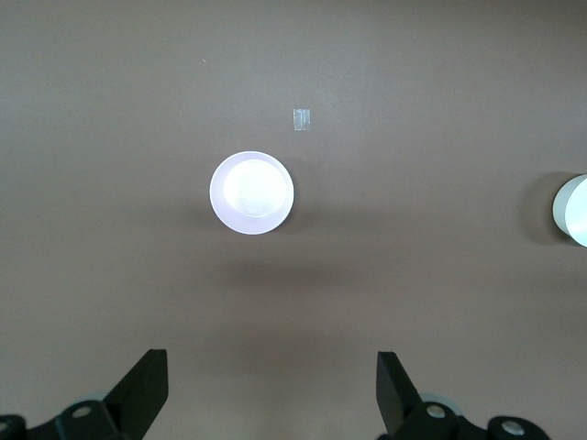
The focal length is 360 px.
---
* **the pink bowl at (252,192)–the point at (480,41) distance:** 39.7 cm
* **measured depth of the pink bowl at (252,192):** 54.6 cm
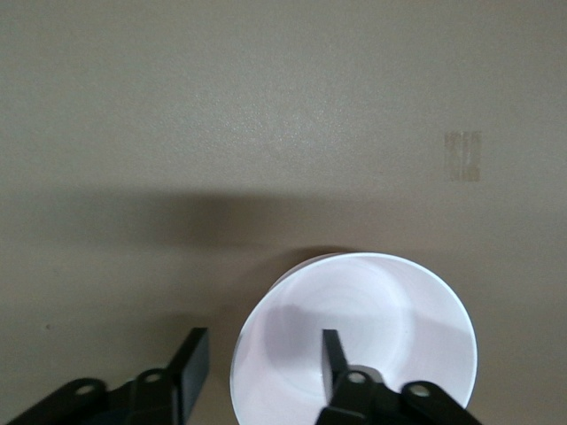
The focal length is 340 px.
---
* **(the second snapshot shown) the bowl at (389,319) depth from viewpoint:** 20.6 cm
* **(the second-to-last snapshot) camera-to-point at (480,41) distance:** 50.8 cm
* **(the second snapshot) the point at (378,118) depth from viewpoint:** 19.3 cm
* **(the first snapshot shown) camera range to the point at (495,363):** 61.9 cm
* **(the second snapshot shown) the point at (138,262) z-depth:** 19.3 cm
